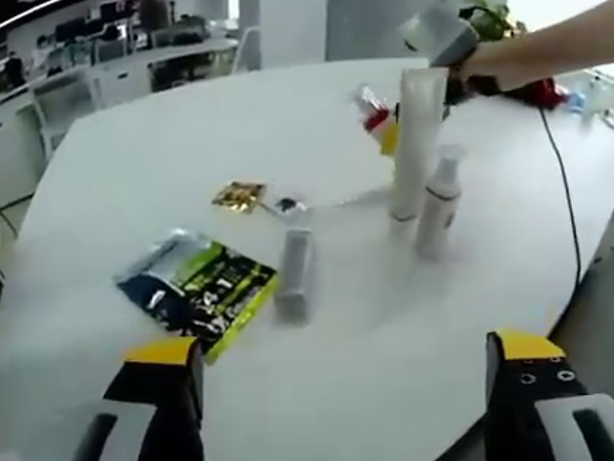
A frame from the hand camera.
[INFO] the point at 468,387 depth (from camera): 20.2 centimeters
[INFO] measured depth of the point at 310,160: 49.6 centimeters
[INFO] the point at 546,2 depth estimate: 128.7 centimeters
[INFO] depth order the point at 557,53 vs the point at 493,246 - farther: The point at 493,246
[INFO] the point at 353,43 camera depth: 308.2 centimeters
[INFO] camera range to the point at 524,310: 24.7 centimeters
